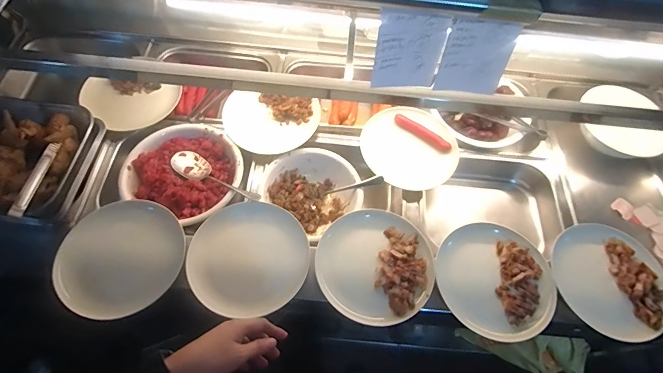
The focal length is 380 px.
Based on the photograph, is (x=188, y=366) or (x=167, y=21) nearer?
(x=188, y=366)

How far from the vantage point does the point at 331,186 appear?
870 mm

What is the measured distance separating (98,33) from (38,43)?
135 millimetres

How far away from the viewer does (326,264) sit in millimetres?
703

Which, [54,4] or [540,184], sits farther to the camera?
[54,4]

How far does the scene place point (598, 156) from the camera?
1.006 m

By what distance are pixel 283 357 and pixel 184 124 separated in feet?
2.258

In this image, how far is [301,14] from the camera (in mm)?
981

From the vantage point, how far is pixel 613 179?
969 mm

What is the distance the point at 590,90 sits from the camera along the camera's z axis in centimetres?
95.8

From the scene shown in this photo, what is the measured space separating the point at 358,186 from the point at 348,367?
2.637 feet

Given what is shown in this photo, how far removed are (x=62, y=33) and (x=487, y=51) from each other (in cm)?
105.6

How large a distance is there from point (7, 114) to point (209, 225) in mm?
469

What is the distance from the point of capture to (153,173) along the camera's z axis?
2.553 feet

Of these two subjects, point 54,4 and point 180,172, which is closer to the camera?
point 180,172

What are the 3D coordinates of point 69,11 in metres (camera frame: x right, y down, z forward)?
(-0.691, -0.461, 0.989)

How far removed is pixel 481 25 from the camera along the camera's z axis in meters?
0.455

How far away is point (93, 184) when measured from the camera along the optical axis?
2.622 ft

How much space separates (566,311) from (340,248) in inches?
17.24

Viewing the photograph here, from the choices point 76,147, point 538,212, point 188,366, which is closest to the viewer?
point 188,366

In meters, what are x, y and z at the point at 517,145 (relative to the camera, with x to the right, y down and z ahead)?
(0.462, -0.101, 0.933)

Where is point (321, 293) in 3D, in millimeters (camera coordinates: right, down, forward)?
(-18, 192, 674)

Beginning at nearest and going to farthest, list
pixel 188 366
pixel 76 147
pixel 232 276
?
pixel 188 366 < pixel 232 276 < pixel 76 147
